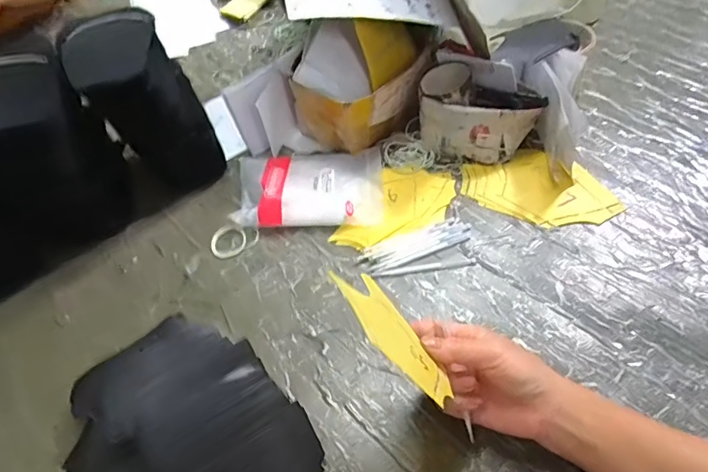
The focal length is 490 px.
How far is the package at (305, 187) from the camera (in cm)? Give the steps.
Endpoints: (240, 190), (380, 185)
True span ~ 16.8 cm
Apparent span = sqrt((380 - 240)**2 + (190 - 185)**2) = 140 px
Distance from the camera = focal length * true span / apparent span = 490 * 16.8 / 140 = 58.8 cm
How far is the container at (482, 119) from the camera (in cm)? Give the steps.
Endpoints: (419, 83), (530, 132)
True span ~ 14.9 cm
Apparent span = sqrt((530 - 419)**2 + (132 - 83)**2) = 121 px
Distance from the camera = focal length * true span / apparent span = 490 * 14.9 / 121 = 60.3 cm
